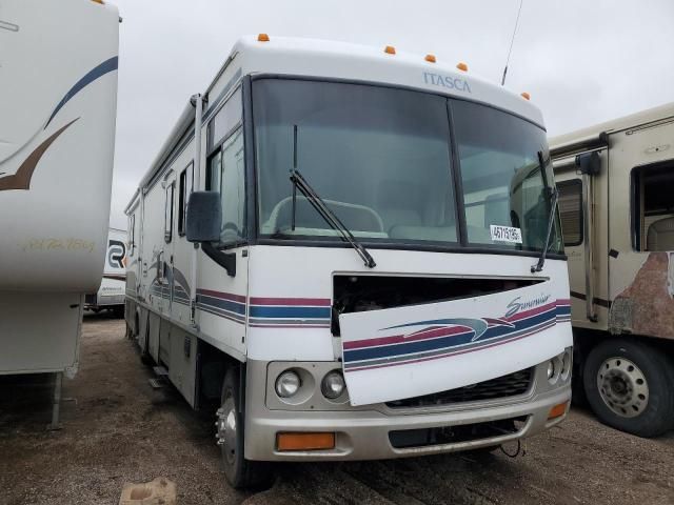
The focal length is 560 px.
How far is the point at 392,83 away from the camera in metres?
3.34

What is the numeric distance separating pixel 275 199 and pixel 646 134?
3.93 metres

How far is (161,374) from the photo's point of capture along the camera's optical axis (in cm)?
564

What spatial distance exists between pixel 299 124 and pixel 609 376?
13.1ft

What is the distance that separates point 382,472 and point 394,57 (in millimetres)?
2741

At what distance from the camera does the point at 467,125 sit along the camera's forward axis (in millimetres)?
3514

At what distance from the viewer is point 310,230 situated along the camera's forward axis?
2941 millimetres

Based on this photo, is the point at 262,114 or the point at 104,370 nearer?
the point at 262,114

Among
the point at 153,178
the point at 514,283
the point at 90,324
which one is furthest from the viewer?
the point at 90,324

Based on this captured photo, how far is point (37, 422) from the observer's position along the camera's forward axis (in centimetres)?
510

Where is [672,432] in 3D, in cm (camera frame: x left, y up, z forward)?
(-311, -167, 517)

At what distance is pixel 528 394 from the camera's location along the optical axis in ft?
11.0

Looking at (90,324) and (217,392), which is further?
(90,324)

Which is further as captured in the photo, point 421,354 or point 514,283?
point 514,283

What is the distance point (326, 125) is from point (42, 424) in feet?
12.9

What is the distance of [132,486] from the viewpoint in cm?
361

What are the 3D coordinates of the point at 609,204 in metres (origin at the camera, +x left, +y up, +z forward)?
(-2.66, 0.47, 5.44)

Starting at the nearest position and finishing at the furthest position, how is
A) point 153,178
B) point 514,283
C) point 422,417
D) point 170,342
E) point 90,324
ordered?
point 422,417
point 514,283
point 170,342
point 153,178
point 90,324

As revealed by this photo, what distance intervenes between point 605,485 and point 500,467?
69 cm

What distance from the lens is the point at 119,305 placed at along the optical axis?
1645 centimetres

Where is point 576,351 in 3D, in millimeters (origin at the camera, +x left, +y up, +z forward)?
(-2469, -1026, 5746)

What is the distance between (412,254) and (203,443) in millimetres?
2587

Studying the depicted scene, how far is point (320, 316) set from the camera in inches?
113
